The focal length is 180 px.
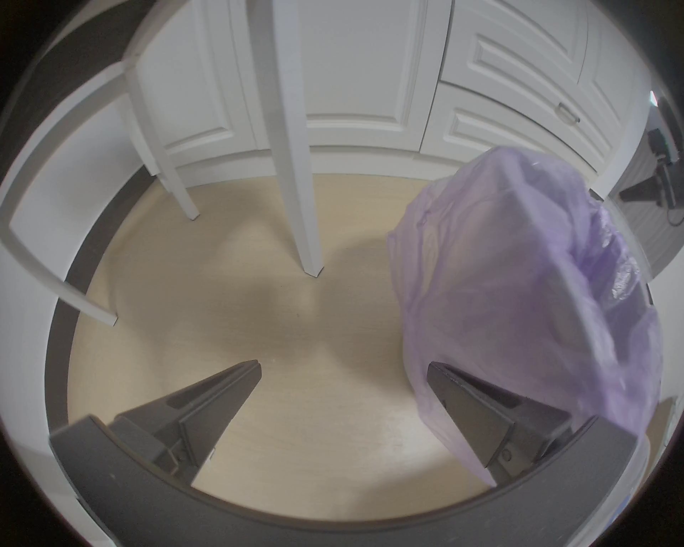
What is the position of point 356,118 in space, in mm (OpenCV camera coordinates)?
(32, -340, 330)

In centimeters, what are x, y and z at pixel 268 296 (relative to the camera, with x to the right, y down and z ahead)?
(-11.8, 3.6, 28.4)

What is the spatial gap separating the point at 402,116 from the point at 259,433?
2.043ft

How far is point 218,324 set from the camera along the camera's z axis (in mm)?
257

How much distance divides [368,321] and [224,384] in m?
0.225

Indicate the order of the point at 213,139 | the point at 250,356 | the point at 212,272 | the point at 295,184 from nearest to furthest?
the point at 295,184, the point at 250,356, the point at 212,272, the point at 213,139

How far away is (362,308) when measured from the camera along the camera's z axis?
0.277m

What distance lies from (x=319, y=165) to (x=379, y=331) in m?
0.426

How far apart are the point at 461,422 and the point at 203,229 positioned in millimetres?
515

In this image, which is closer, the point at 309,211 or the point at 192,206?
the point at 309,211

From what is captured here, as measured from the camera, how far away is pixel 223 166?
416 millimetres

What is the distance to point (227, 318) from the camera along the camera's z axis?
0.864 ft

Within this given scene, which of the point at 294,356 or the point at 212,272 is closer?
the point at 294,356

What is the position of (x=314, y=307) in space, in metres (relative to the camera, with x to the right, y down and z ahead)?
(-0.041, 0.052, 0.277)

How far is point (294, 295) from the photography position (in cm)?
28.6

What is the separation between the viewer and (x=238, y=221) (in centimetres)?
37.3

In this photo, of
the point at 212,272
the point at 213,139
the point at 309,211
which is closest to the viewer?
the point at 309,211

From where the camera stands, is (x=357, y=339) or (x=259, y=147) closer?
(x=357, y=339)

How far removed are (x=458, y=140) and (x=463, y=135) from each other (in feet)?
0.058

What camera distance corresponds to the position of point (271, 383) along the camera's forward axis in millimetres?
220

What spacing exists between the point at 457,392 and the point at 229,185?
0.621m

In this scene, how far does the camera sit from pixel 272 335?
0.253 meters

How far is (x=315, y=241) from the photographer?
0.239 m
